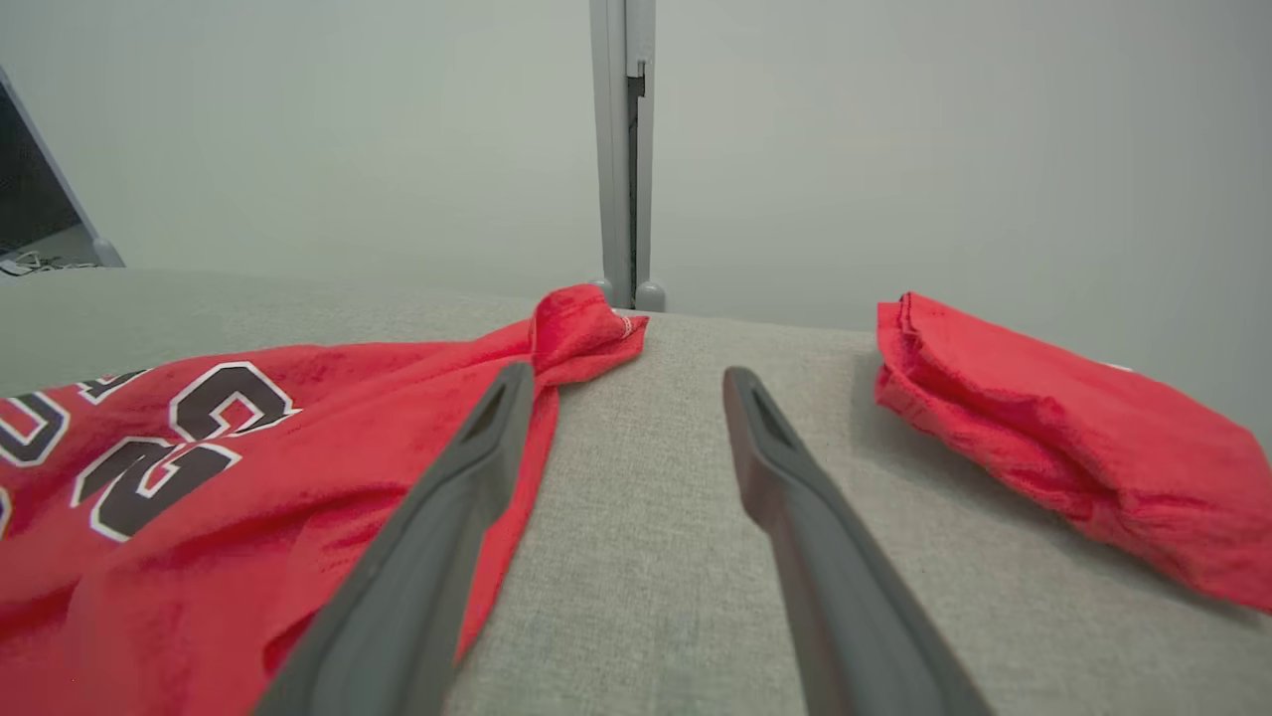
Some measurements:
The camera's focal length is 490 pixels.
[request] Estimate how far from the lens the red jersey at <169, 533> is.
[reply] Roughly 0.152 metres from the viewpoint.
